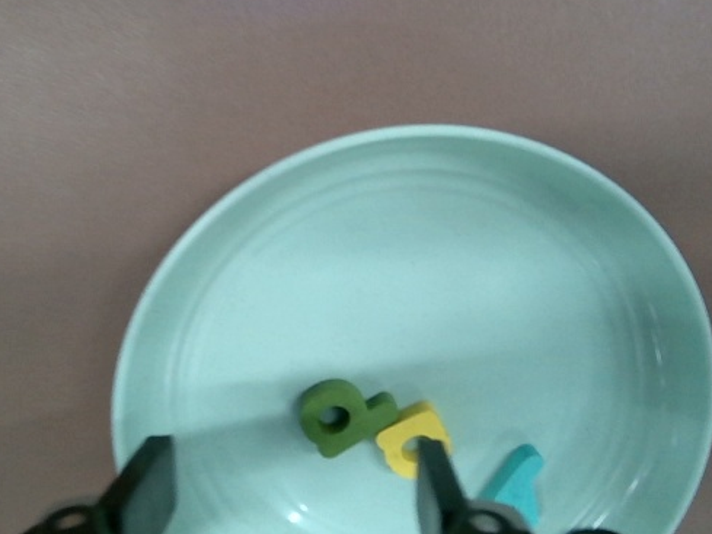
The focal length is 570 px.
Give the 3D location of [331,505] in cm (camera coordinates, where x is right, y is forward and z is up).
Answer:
(-1.0, 21.5, -9.1)

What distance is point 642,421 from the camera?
207mm

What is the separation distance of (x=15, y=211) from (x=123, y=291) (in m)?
0.044

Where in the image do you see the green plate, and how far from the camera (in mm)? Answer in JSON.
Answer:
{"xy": [449, 258], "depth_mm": 195}

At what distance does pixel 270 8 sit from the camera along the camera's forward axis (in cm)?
17.6

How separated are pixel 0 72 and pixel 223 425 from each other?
0.455ft

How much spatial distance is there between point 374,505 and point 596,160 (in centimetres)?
15.0

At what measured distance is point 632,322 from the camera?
19.9cm

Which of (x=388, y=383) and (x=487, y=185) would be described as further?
(x=388, y=383)

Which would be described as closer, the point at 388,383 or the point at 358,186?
the point at 358,186

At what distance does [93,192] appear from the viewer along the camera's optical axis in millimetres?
185

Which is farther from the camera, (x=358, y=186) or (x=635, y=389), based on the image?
(x=635, y=389)

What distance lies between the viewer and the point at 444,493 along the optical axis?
4.93 inches

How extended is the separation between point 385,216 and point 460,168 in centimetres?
2.9

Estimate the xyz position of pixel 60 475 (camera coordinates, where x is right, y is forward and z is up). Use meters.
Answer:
(-0.112, 0.208, -0.079)

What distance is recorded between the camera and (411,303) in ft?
0.651

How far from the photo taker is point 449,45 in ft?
0.599

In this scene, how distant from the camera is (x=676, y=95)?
0.192m
